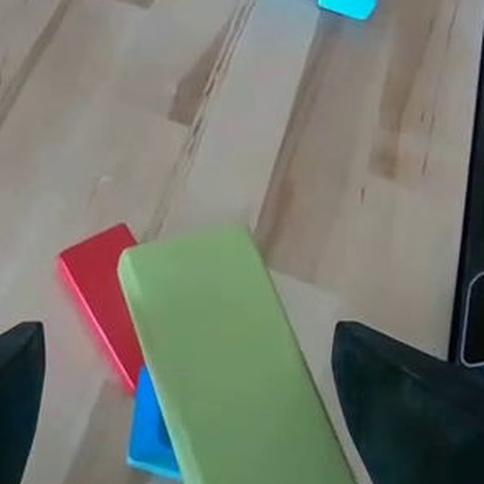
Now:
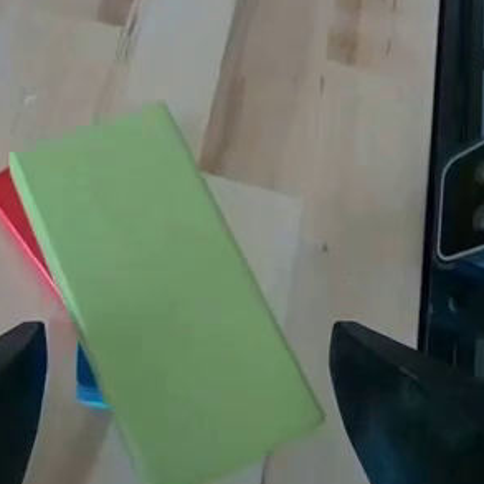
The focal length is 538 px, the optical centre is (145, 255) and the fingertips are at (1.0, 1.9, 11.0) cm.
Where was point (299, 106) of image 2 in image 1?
[341, 211]
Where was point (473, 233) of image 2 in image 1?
out of view
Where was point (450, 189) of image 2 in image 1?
[475, 300]
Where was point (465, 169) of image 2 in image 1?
out of view
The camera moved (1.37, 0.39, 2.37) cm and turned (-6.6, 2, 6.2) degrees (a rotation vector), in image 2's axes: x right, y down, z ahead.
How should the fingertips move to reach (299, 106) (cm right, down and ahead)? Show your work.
Same point in image 1: (341, 211)
Lens distortion: small
Corrected for the turn = (341, 211) rotated by (6.6, -2, -6.2) degrees = (314, 129)
Disparity in y = 129 - 106 = 23 px
Pixels from centre = 129 - 255 = -126 px
Depth = (focal length · move down - pixels from centre · move ahead) / disparity = (538 · 0.39 - (-126) · 2.37) / 23 = (209.82 - (-298.62)) / 23 = 508.44 / 23 = 22.1 cm
Right of the camera = (x - centre x) · depth / focal length = (299 - 145) · 22.1 / 538 = 6.3 cm
Down from the camera = (y - centre y) · depth / focal length = (106 - 255) · 22.1 / 538 = -6.1 cm
Offset = (right, down, depth) - fingertips = (6.3, -6.1, 22.1) - (1.0, 1.9, 11.0) = (5.3, -8.0, 11.1) cm
If I closed now, would that point be between the fingertips? no
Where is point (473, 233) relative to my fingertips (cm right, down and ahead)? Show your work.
Same point in image 1: out of view, so can't triangulate
Estimated depth ≈ 18.4 cm
Right of the camera = (x - centre x) · depth / focal length = (473 - 145) · 18.4 / 538 = 11.2 cm
Down from the camera = (y - centre y) · depth / focal length = (233 - 255) · 18.4 / 538 = -0.8 cm
Offset = (right, down, depth) - fingertips = (11.2, -0.8, 18.4) - (1.0, 1.9, 11.0) = (10.2, -2.7, 7.4) cm
If I closed now, would that point be between the fingertips? no
